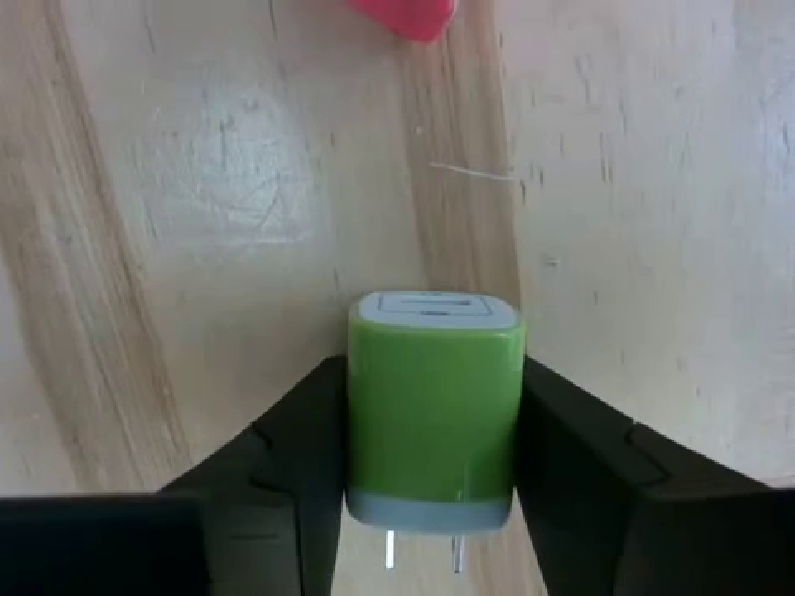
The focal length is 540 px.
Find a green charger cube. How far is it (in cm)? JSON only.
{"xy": [433, 340], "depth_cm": 8.8}
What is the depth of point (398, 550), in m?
0.137
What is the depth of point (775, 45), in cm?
11.3
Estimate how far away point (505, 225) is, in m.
0.120
